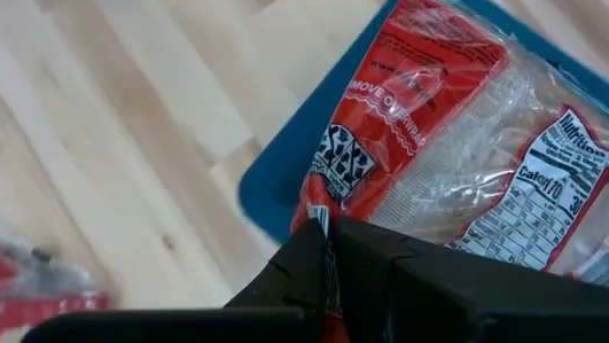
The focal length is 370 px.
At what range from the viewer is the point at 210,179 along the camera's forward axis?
268 mm

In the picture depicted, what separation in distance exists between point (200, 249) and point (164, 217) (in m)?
0.036

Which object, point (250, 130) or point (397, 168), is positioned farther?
point (250, 130)

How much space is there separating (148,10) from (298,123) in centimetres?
17.2

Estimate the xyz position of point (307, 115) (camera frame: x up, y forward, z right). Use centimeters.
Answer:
(3.3, 21.7, 0.2)

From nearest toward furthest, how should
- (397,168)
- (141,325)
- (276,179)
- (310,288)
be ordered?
(141,325) < (310,288) < (397,168) < (276,179)

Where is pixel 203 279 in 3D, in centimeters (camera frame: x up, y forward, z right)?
(-7.5, 25.7, -7.1)

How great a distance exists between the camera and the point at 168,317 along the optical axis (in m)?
0.038

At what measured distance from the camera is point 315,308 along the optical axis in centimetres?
6.4

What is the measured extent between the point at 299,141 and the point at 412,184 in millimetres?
107

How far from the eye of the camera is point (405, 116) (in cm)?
12.0

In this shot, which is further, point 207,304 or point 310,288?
point 207,304

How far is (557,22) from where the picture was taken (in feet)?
0.833

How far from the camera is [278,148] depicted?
8.55 inches

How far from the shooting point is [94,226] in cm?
27.2

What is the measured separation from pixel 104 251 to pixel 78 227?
0.095ft

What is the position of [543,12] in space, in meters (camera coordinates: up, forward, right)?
(0.109, 0.256, 0.162)

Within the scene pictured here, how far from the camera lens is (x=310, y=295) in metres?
0.065

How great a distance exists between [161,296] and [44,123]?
167 millimetres

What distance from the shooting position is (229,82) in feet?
0.905

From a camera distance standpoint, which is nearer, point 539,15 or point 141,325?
point 141,325

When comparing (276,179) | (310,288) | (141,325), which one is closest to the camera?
(141,325)

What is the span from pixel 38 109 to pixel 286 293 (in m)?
0.314
